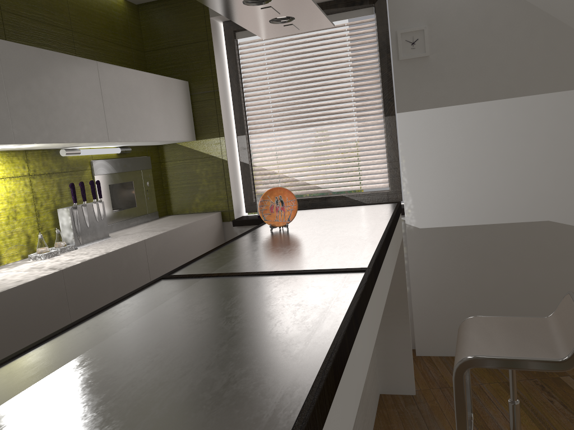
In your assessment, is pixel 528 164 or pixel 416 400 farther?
pixel 528 164

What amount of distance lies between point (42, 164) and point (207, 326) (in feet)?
6.70

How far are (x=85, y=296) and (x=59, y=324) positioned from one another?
0.19 metres

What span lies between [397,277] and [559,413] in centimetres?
105

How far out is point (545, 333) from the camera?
5.78 feet

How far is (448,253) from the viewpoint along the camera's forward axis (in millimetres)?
3237

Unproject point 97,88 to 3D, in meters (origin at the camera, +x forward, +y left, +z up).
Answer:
(2.63, 1.00, 0.67)

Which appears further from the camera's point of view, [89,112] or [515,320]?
[89,112]

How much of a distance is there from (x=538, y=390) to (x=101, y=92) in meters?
2.91

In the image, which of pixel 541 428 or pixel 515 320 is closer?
pixel 515 320

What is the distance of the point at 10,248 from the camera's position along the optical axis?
2.43 metres

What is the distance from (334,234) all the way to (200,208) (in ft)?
6.58

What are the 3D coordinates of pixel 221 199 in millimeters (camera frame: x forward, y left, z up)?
(3736, 495, 116)

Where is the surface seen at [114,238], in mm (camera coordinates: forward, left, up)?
(2915, 1011, -136)

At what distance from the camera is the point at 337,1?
3.44 metres

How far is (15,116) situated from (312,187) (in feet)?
6.96

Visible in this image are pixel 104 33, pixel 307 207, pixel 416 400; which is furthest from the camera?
pixel 307 207

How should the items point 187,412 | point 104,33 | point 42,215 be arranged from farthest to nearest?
point 104,33
point 42,215
point 187,412

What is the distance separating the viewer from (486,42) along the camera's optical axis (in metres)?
2.99

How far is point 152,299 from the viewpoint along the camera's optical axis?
51.9 inches

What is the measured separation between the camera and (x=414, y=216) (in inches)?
128

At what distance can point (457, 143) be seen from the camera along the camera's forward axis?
3.12 metres

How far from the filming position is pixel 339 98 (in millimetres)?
3567
